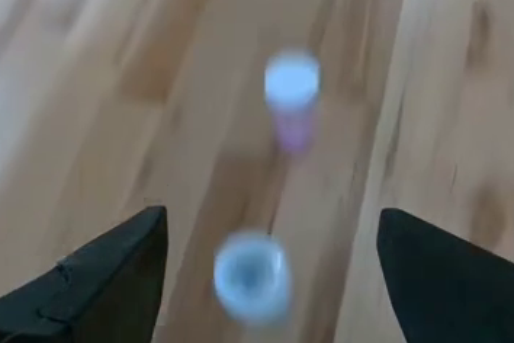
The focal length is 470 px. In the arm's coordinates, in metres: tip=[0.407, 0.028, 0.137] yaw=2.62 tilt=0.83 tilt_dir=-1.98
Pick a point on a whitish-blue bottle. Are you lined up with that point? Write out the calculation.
Whitish-blue bottle: pixel (251, 276)
Spot straight below the gripper: (299, 317)
Offset right in the image ≈ -0.017 m
Offset up in the image ≈ 0.009 m
Image right, in the arm's axes = (cos(yaw), sin(yaw)) = (cos(2.62), sin(2.62)) = (-0.867, 0.498)
Image up, in the arm's axes = (-sin(yaw), cos(yaw)) = (-0.498, -0.867)
Move = offset right × image right + offset up × image up = -0.017 × (-0.867, 0.498) + 0.009 × (-0.498, -0.867) = (0.010, -0.016) m
New position = tip + move = (0.407, 0.028) + (0.010, -0.016) = (0.417, 0.012) m
Length of the move = √(0.010² + (-0.016)²) = 0.019 m
Lined up (within 0.02 m)? 0.019 < 0.02, so yes
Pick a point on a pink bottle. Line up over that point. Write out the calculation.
Pink bottle: pixel (291, 102)
Spot straight below the gripper: (299, 317)
Offset right in the image ≈ 0.003 m
Offset up in the image ≈ 0.088 m
Image right, in the arm's axes = (cos(yaw), sin(yaw)) = (cos(2.62), sin(2.62)) = (-0.867, 0.498)
Image up, in the arm's axes = (-sin(yaw), cos(yaw)) = (-0.498, -0.867)
Move = offset right × image right + offset up × image up = 0.003 × (-0.867, 0.498) + 0.088 × (-0.498, -0.867) = (-0.046, -0.075) m
New position = tip + move = (0.407, 0.028) + (-0.046, -0.075) = (0.361, -0.047) m
Length of the move = √((-0.046)² + (-0.075)²) = 0.088 m
Lined up to begin with (within 0.02 m)? 0.088 ≥ 0.02, so no
